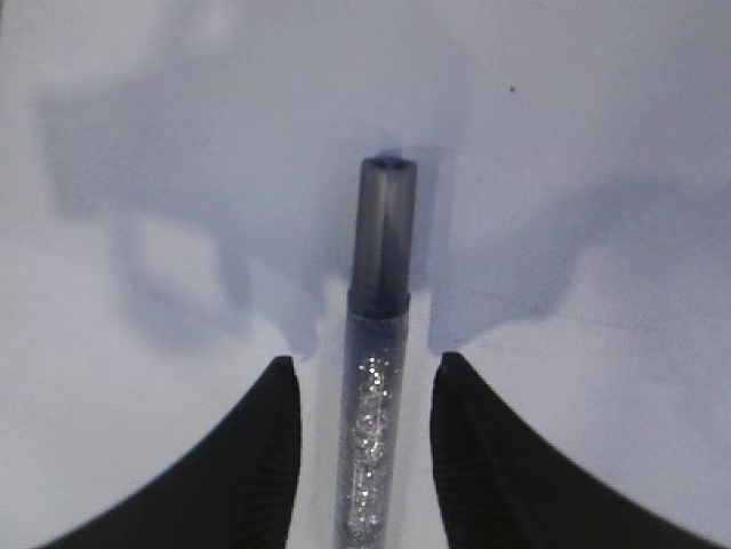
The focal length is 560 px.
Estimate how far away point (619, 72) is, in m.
0.110
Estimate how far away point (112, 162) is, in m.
0.123
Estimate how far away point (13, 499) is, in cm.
16.7
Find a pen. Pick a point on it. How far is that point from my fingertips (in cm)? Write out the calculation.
Where the fingertips would meet: at (362, 370), depth ~ 12.1 cm
Pen: at (377, 390), depth ~ 13.0 cm
Ahead = object depth - fingertip depth = 13.0 - 12.1 = 0.9 cm
Right of the fingertips ~ 0.3 cm
Down from the fingertips ~ 0.6 cm
Straight-line distance = sqrt(ahead**2 + right**2 + down**2) = sqrt(0.9**2 + 0.3**2 + 0.6**2) = 1.1 cm
